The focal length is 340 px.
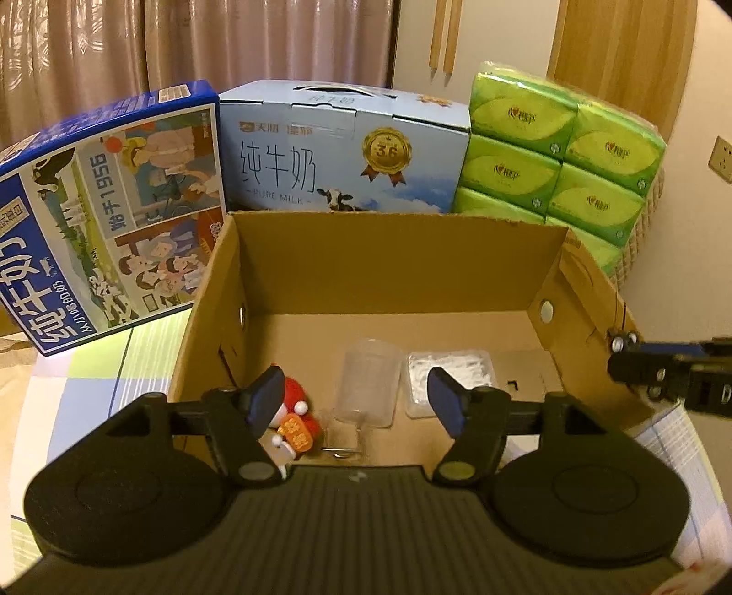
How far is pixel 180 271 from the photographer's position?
0.314 metres

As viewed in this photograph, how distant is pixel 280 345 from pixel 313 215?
0.135 metres

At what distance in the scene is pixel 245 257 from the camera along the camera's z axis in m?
0.294

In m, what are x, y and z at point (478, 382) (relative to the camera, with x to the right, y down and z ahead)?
(0.108, 0.082, 0.283)

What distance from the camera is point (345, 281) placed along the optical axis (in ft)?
1.071

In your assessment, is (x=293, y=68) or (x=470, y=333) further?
(x=293, y=68)

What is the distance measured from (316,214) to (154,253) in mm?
163

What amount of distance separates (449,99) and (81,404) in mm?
916

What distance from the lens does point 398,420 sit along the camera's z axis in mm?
282

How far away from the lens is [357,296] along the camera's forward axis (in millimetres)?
343

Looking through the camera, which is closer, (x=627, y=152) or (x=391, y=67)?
(x=627, y=152)

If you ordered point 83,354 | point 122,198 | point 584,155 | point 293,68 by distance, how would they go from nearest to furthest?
point 122,198, point 83,354, point 584,155, point 293,68

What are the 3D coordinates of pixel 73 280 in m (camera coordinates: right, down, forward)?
(-0.273, -0.009, 0.244)

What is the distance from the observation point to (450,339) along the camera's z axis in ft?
1.137

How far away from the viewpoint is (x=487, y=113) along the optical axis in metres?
0.347

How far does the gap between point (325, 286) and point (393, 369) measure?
0.102 meters

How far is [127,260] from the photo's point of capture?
0.885 feet

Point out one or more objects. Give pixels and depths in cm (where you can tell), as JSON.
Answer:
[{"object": "dark blue milk box", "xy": [110, 206], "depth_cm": 22.8}, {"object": "wire rack", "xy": [341, 451]}, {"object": "light blue milk box", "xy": [343, 151], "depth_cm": 30.3}, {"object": "cardboard box", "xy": [394, 275], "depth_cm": 32.3}]
